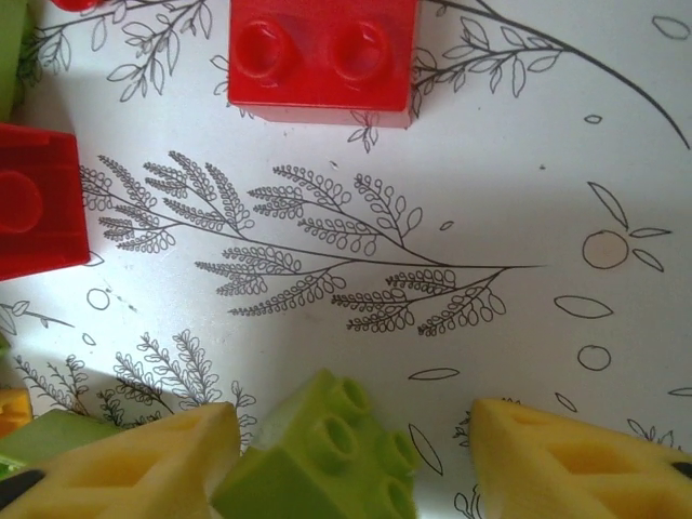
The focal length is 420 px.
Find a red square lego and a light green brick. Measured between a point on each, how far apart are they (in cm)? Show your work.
Red square lego: pixel (310, 60), depth: about 6.9 cm
Light green brick: pixel (320, 460), depth: about 7.2 cm
Offset across the image: about 6.7 cm
Depth offset = 7.2 - 6.9 = 0.3 cm
Distance = sqrt(offset across the image^2 + depth offset^2) = sqrt(6.7^2 + 0.3^2) = 6.7 cm
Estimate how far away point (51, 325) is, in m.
0.111
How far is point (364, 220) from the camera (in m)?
0.091
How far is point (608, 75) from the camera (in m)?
0.079
